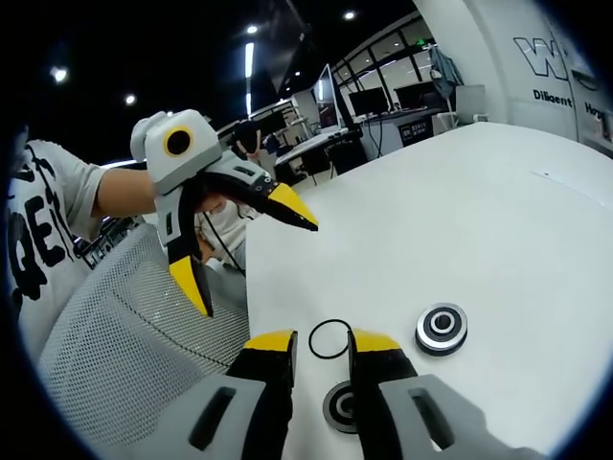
Is the spot at <401, 93> at a shallower depth than the spot at <344, 333>?
A) Yes
B) No
Answer: B
Which is nearest the camera out of the spot at <397, 316> and the spot at <406, 234>?
A) the spot at <397, 316>
B) the spot at <406, 234>
Answer: A
From the spot at <304, 284>, how far is the spot at <411, 150>?
A) 54.2 cm
B) 25.6 cm
C) 12.1 cm
D) 5.7 cm
Answer: A
Quick sanity check: the spot at <411, 150> more than 140 cm out from the camera?
A) No
B) Yes
Answer: A
What's the camera's distance to the spot at <304, 284>?
A) 25.2 cm
B) 38.9 cm
Answer: A
How far away from the viewer does the spot at <465, 269> sit?
A) 7.9 cm
B) 16.3 cm
Answer: B
How distant is the spot at <401, 93> from the spot at <406, 234>?
A) 88.0 cm
B) 646.9 cm
C) 171.1 cm
D) 332.7 cm
Answer: D
